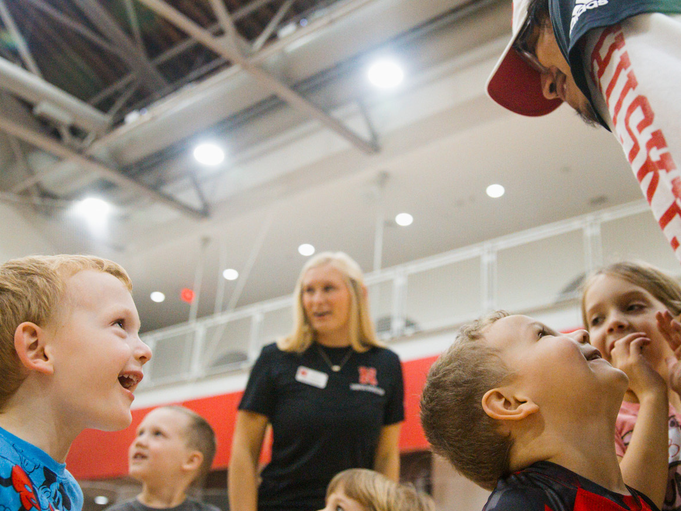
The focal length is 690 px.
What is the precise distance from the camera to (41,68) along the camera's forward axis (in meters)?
10.9

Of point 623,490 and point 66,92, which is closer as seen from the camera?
point 623,490

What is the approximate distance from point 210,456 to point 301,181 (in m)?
6.91

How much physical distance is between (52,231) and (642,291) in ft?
37.8

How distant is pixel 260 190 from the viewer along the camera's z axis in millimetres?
9931

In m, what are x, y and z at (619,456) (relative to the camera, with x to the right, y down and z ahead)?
(0.60, 0.43, 1.43)

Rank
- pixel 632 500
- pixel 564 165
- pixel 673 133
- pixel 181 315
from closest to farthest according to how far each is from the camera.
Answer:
pixel 673 133 → pixel 632 500 → pixel 564 165 → pixel 181 315

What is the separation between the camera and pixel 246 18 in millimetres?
9321

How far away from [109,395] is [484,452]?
68 centimetres

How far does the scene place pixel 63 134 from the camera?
9.74m

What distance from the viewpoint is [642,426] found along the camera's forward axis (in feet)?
4.19

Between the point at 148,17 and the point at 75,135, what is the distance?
3.00m

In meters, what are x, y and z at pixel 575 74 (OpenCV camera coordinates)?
(0.31, -0.24, 0.89)

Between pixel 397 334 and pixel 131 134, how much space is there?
468 centimetres

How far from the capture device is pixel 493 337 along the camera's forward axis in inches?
53.6

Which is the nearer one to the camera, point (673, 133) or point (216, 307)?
point (673, 133)

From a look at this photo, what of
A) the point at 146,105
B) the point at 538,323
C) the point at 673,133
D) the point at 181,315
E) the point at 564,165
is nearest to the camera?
the point at 673,133

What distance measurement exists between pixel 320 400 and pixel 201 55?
8.72 meters

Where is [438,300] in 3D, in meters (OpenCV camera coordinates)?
(1.38, 0.64, 9.55)

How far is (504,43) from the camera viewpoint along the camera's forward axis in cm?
712

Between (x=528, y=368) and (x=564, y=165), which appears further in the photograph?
(x=564, y=165)

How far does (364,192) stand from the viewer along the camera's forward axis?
9548 mm

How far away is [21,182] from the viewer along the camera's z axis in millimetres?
11552
